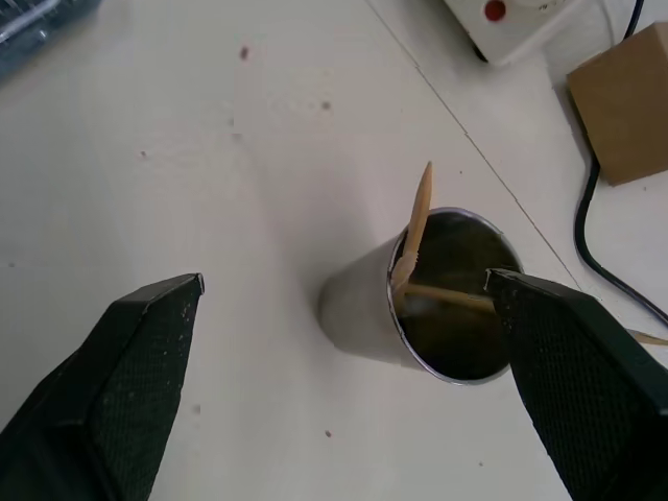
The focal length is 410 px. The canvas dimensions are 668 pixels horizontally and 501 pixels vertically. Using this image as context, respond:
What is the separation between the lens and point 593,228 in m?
0.319

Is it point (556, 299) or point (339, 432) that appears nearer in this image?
point (556, 299)

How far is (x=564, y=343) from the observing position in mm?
73

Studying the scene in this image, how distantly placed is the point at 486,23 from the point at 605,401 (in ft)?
0.882

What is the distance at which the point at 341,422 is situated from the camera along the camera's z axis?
20.5 centimetres

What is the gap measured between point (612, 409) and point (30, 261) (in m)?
0.197

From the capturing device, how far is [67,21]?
18.6 centimetres

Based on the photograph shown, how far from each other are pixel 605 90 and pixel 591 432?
0.349m

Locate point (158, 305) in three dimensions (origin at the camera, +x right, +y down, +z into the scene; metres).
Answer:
(-0.031, 0.011, 0.076)

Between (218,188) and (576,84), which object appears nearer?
(218,188)

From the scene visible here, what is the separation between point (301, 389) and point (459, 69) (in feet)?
0.810

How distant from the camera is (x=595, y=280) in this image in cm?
30.7

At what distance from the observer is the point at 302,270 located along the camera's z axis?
21.8 cm

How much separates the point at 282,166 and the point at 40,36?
0.399 feet

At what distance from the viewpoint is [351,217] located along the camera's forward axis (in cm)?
23.7

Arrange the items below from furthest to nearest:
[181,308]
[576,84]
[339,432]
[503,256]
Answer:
[576,84]
[339,432]
[503,256]
[181,308]

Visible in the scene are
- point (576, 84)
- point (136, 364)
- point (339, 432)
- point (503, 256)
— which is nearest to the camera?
point (136, 364)

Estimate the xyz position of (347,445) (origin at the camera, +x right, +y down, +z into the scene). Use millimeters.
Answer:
(10, 98, 204)

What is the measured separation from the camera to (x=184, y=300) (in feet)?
0.296

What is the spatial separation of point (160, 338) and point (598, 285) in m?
0.329

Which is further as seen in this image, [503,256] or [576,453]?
[503,256]

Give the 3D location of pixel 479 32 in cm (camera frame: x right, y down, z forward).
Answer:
(10.2, -14.4, 27.3)

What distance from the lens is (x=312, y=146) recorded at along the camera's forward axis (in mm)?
238
